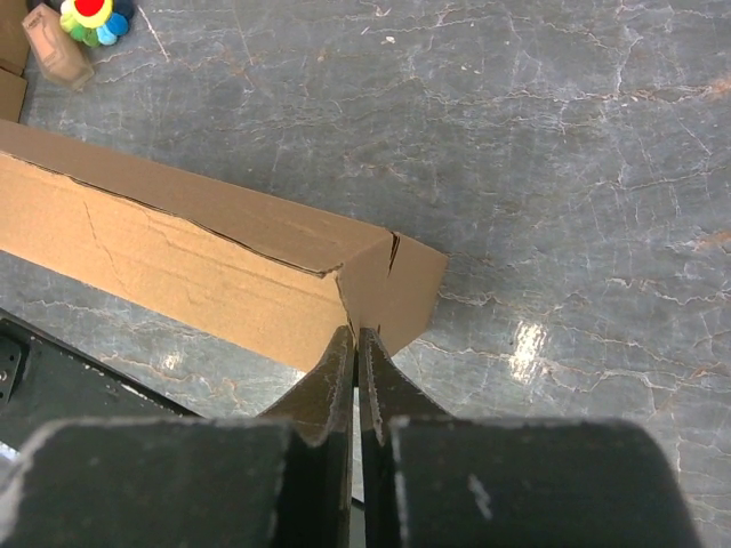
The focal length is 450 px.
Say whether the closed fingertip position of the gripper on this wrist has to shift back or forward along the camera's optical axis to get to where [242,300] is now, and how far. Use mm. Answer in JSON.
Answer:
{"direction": "forward", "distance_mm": 19}

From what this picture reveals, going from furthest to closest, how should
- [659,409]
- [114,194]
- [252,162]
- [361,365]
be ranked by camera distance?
[252,162] → [659,409] → [114,194] → [361,365]

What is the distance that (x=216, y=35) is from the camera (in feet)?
1.30

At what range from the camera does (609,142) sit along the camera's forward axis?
0.30 metres

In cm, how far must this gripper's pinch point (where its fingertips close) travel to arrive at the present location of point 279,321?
3.3

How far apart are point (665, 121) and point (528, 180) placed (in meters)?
0.09

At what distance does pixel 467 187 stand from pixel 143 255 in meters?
0.23

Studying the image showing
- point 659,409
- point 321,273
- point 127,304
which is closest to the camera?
point 321,273

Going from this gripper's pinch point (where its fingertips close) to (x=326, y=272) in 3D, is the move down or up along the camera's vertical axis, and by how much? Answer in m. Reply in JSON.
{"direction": "up", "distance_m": 0.022}

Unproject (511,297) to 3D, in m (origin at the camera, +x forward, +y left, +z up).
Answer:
(0.321, -0.106, -0.016)

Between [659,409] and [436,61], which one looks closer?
[659,409]

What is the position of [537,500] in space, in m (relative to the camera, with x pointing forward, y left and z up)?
(0.030, -0.012, -0.015)

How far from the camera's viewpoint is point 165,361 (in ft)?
1.32

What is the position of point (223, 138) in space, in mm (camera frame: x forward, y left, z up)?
(391, 123, 120)

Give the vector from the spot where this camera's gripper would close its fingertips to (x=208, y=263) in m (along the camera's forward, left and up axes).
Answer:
(0.020, 0.057, 0.025)

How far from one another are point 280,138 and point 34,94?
0.29m

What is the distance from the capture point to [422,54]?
343 millimetres

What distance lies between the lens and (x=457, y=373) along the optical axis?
1.086 ft

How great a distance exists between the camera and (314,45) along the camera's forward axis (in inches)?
14.50

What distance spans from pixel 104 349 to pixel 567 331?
0.41 metres

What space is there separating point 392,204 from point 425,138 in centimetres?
5.6

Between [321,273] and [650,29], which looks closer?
[321,273]

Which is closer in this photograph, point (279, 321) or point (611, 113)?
point (279, 321)

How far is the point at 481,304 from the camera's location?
327mm

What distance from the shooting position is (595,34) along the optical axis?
308mm

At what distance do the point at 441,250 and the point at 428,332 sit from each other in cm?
6.3

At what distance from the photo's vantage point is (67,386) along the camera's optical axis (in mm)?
432
